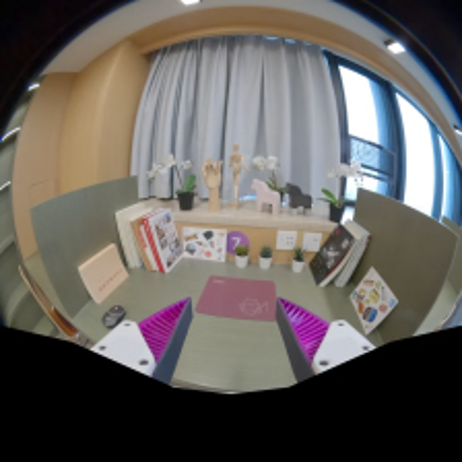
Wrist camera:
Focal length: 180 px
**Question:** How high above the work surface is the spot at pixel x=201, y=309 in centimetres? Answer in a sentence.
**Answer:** It's 0.0 cm up.

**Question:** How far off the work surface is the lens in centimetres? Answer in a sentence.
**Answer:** The camera is at 44.1 cm.

